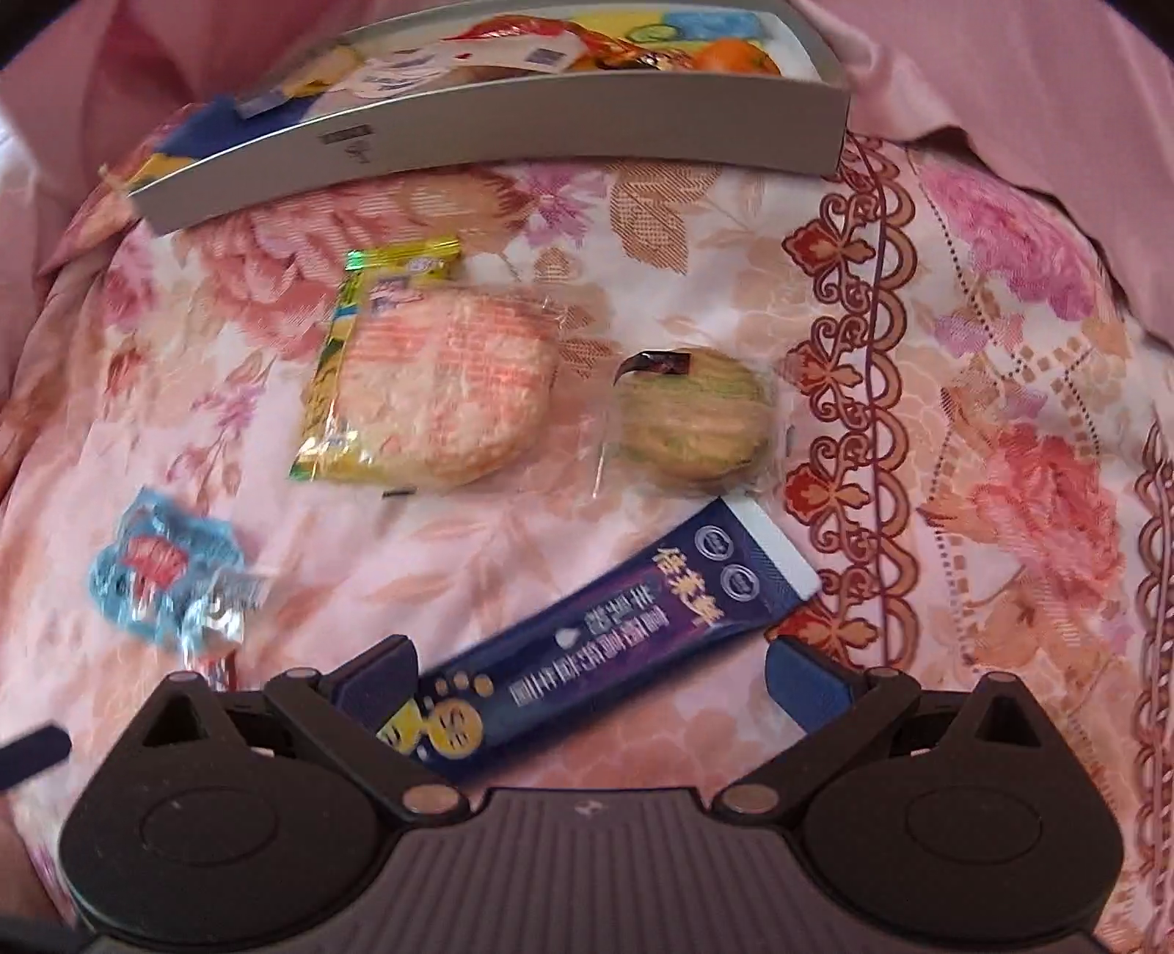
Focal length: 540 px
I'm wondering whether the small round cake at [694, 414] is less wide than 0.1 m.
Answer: Yes
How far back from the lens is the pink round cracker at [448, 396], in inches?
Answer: 6.7 in
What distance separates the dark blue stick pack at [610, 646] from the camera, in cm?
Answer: 15.2 cm
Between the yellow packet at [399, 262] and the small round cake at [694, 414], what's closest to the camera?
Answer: The small round cake
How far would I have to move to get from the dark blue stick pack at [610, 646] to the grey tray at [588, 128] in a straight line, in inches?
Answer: 6.6 in
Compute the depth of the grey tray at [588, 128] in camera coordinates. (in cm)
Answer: 15.2 cm
